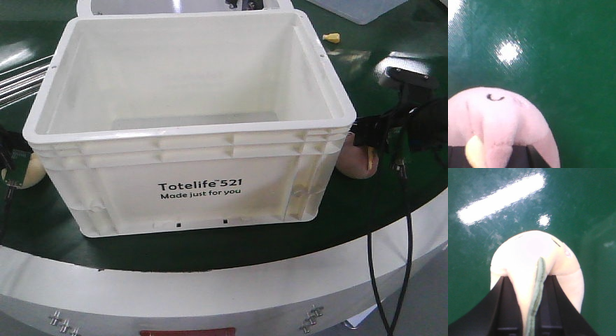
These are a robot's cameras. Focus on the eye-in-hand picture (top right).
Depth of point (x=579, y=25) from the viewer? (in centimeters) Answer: approx. 19.3 cm
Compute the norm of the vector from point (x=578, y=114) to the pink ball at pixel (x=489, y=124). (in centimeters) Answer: approx. 8.2 cm
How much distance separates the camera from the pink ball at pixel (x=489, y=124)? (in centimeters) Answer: approx. 11.4 cm
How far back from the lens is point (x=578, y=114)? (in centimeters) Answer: approx. 18.3 cm
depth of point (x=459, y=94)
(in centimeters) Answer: approx. 13.2 cm
